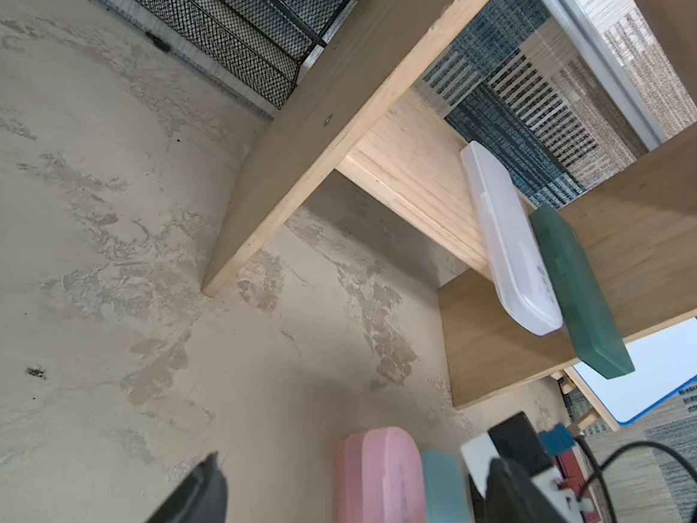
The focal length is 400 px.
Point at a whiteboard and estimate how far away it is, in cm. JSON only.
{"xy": [673, 356], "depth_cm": 68.0}
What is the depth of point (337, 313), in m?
0.51
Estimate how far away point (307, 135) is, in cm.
33.6
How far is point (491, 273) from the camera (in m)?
0.36
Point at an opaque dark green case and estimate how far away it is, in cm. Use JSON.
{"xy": [589, 320], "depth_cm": 39.5}
